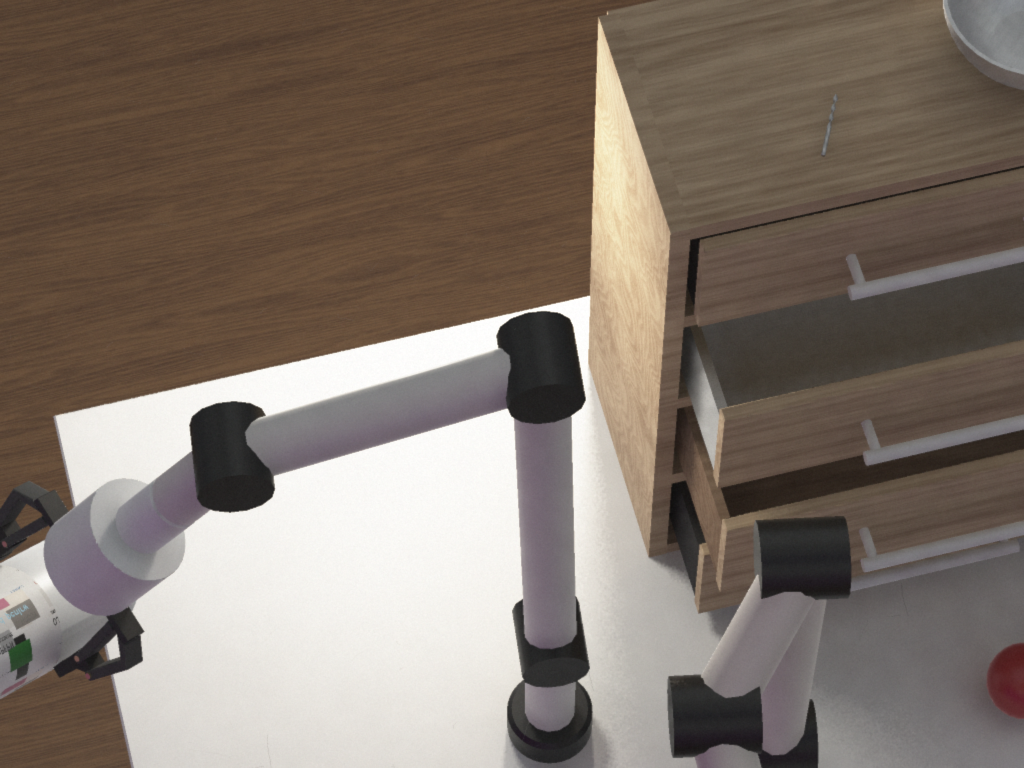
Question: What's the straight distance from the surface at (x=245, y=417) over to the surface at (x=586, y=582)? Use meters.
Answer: 0.63

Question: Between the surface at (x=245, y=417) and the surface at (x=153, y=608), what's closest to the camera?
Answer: surface at (x=245, y=417)

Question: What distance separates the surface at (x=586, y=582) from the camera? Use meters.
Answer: 2.97

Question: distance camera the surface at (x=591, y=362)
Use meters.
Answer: 3.06

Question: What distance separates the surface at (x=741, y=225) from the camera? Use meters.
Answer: 2.55

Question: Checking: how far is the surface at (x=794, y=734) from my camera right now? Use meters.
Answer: 2.75

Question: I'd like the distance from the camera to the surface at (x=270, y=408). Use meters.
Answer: 3.06

